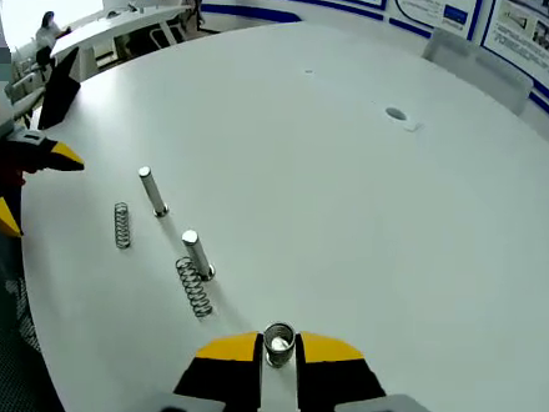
Input: What's the distance to point (393, 363) from the camera position?
Output: 16.8 cm
Input: From this vantage point, how far off is point (82, 189)?
Output: 28.0 cm
Input: Does point (100, 146) lie beyond 20 cm of the camera? (yes/no)
Output: yes
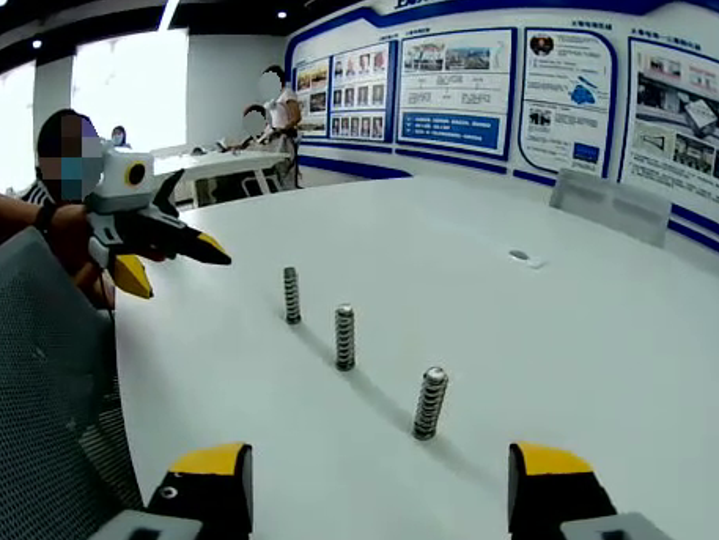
Input: What's the distance to point (304, 252) from the camera position?
Output: 51.6 cm
Input: From this vantage point, how far off is point (466, 166)?
Output: 247.0 cm
Input: Does point (395, 525) lie beyond 30 cm of the camera? (yes/no)
Output: no
